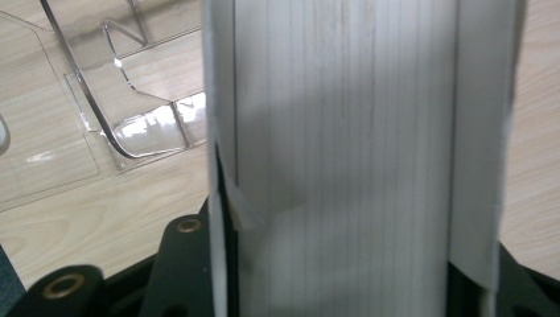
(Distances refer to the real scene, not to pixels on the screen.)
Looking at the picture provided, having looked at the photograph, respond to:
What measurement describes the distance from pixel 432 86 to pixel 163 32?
26.8 centimetres

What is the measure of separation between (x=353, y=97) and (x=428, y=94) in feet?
0.053

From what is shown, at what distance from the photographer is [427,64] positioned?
6.0 cm

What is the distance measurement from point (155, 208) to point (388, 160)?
273 mm

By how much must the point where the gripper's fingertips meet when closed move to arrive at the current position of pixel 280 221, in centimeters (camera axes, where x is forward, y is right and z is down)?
(-5.0, -0.9, 0.6)

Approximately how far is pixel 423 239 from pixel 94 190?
30.7cm

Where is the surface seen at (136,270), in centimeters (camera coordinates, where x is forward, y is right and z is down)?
(6.6, -3.3, 2.6)

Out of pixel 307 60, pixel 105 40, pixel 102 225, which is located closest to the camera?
pixel 307 60

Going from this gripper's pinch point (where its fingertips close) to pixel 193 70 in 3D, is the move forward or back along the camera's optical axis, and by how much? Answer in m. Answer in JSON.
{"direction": "forward", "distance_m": 0.156}

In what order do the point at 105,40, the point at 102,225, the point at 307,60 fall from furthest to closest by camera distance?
the point at 102,225, the point at 105,40, the point at 307,60

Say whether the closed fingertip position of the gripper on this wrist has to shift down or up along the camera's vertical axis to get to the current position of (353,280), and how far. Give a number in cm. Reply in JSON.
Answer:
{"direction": "down", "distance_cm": 2.0}

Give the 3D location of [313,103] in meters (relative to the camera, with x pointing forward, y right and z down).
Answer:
(0.061, 0.007, -0.012)

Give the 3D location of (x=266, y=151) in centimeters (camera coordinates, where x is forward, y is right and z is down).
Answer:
(6.2, -0.3, -0.2)

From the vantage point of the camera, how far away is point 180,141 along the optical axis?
27.8cm

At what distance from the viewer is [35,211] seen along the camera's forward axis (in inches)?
11.13

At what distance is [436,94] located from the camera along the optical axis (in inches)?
2.39

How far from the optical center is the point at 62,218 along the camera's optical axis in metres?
0.284

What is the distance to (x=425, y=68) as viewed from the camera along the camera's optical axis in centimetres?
6.0

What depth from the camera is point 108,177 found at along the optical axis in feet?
0.920

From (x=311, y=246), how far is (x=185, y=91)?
0.800 feet

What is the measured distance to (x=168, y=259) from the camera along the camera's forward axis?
64 millimetres

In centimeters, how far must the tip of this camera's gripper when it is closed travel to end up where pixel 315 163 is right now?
5.2

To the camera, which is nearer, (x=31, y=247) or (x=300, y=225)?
(x=300, y=225)

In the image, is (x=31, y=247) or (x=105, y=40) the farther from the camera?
(x=31, y=247)

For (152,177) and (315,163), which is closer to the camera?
(315,163)

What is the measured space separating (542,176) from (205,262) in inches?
14.47

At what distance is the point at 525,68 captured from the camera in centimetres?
27.8
